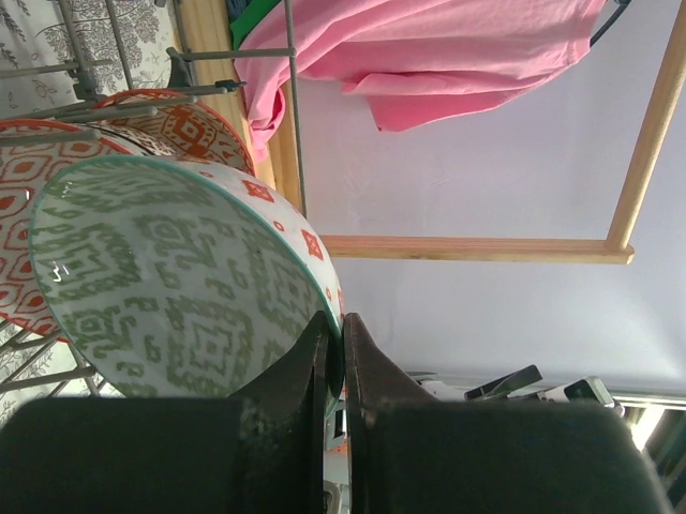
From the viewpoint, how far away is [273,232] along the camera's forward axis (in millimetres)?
119

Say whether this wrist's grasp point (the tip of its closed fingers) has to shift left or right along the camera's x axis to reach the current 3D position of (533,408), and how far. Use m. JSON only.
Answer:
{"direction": "right", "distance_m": 0.019}

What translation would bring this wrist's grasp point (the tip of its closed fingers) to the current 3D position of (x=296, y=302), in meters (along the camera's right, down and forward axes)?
(-0.015, -0.004, 0.006)

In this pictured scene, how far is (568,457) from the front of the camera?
3.1 centimetres

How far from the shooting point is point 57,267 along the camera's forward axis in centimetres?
15.7

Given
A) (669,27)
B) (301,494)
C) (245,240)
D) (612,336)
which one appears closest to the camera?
(301,494)

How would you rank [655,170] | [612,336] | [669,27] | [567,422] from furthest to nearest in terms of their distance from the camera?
1. [612,336]
2. [655,170]
3. [669,27]
4. [567,422]

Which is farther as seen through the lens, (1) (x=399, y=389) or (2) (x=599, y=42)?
(2) (x=599, y=42)

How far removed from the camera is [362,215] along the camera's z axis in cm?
77.4

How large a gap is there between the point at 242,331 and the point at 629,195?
578mm

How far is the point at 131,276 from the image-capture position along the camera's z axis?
170 millimetres

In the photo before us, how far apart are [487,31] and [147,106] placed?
1.417ft

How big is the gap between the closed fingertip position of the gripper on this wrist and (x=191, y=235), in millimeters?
65

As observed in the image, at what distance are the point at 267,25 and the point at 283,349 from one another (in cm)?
37.4

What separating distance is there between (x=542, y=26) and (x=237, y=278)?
0.507 meters

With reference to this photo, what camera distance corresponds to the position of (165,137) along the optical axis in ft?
0.943

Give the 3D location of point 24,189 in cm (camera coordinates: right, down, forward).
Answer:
(-15.8, -3.6, 20.1)

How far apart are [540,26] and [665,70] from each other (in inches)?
6.04

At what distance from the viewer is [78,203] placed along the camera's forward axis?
0.145m

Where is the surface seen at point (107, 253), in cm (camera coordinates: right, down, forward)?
(-9.4, -0.4, 16.3)

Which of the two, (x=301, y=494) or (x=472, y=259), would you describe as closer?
(x=301, y=494)

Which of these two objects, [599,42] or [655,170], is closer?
[599,42]

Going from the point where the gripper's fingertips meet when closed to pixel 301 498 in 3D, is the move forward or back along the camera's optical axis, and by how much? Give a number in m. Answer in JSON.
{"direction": "back", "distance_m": 0.085}

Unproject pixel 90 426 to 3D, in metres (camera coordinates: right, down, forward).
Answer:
(-0.020, 0.013, 0.032)

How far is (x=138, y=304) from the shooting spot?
173 millimetres

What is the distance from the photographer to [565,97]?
615 millimetres

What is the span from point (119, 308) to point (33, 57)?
0.208 m
